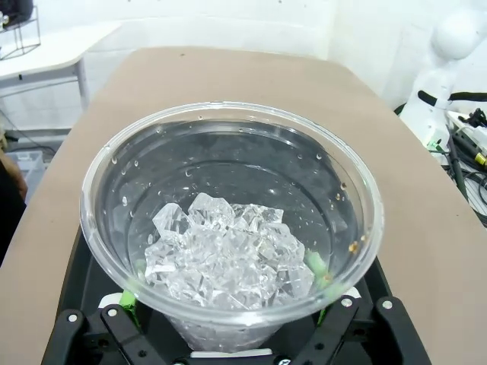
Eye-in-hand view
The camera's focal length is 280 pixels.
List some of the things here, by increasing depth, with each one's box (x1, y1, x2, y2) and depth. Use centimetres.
1. white side table: [0, 23, 120, 110]; 60.8 cm
2. clear plastic bin: [6, 151, 45, 204]; 130.8 cm

